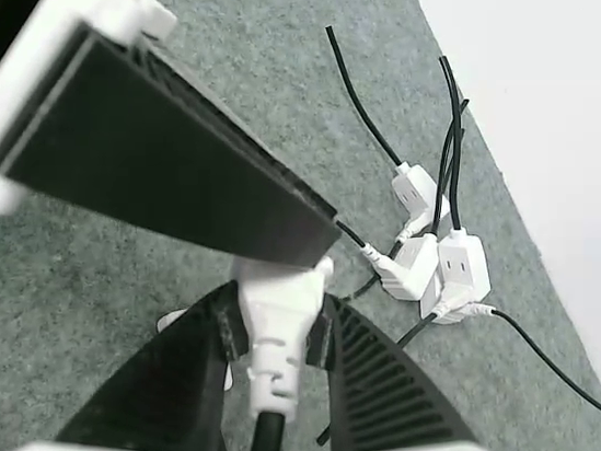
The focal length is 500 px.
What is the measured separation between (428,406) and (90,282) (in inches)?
9.32

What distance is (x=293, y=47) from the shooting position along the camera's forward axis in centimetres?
42.5

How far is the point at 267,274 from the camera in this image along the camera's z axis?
0.412 ft

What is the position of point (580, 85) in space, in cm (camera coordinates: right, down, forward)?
(26.1, -13.0, 46.3)

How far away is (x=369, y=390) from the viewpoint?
9.5 cm

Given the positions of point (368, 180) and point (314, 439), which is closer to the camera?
point (314, 439)

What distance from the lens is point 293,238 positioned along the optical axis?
0.11 meters

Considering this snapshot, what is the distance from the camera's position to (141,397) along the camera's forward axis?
0.09 meters

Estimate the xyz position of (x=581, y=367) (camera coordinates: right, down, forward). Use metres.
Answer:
(0.279, 0.140, 0.499)

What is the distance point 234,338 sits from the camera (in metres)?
0.12

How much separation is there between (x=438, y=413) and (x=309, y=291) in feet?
0.15

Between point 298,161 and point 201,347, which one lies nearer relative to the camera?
point 201,347

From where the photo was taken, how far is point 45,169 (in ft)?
0.20

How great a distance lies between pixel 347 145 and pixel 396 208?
0.228ft

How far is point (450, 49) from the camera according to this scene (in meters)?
0.55

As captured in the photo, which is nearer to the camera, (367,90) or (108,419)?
(108,419)

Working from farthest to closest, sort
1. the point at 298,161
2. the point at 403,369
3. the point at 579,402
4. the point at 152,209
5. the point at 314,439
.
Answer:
the point at 579,402 > the point at 298,161 > the point at 314,439 > the point at 403,369 > the point at 152,209

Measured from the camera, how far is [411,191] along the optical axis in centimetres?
42.1

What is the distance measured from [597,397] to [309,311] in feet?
1.63

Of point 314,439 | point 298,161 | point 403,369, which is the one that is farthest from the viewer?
point 298,161

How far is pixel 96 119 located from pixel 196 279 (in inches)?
10.19

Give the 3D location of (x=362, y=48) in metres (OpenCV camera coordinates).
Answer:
(0.060, -0.170, 0.475)

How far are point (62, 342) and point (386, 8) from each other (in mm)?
442
